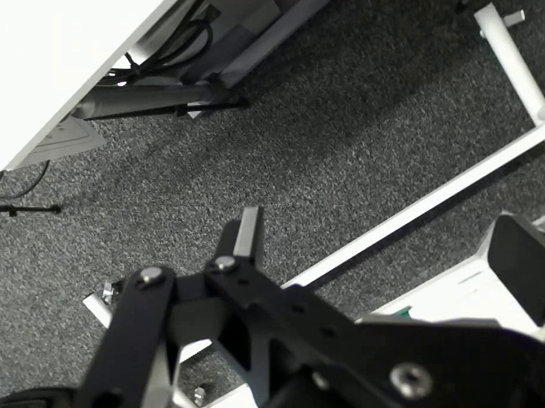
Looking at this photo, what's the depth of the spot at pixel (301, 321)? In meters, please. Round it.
approx. 0.09 meters
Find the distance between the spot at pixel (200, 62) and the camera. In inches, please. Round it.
approx. 41 inches
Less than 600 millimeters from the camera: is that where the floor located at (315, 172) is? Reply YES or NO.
NO
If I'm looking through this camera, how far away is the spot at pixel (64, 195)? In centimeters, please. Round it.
approx. 124 centimeters
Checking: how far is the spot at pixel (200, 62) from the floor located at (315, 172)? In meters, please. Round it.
approx. 0.41 meters
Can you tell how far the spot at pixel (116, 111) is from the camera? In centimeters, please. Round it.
approx. 55 centimeters
